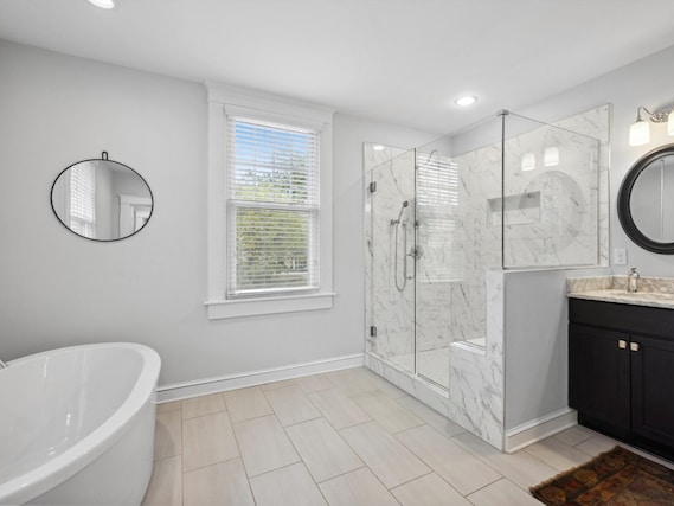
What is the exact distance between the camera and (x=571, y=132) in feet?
8.06

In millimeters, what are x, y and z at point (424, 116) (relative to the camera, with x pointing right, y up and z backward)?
(900, 1388, -3306)

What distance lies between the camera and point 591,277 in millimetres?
2289

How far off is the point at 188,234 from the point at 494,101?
2.92 meters

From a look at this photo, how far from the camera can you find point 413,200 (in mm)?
2933

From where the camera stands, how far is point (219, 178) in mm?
2738

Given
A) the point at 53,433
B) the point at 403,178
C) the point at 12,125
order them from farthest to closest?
the point at 403,178, the point at 12,125, the point at 53,433

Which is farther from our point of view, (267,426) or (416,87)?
(416,87)

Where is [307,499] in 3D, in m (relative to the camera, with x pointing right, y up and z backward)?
(-0.14, -1.17, -1.56)

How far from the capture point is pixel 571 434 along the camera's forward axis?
6.73 feet

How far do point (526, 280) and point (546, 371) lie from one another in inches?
25.2

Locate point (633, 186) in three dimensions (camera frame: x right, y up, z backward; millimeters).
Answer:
(2135, 478, -2275)

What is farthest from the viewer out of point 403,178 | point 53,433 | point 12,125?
point 403,178

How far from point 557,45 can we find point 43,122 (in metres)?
3.47

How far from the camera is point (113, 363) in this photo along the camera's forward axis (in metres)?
2.15

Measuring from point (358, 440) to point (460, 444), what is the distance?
62 cm

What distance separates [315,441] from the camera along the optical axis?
6.69 ft

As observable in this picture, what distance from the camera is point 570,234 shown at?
2388 mm

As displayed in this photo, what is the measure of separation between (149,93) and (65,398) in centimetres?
217

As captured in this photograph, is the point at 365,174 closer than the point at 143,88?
No

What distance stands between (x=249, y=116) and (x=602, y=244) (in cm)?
302

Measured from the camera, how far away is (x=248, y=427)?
2.23m

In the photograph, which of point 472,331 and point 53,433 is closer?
point 53,433
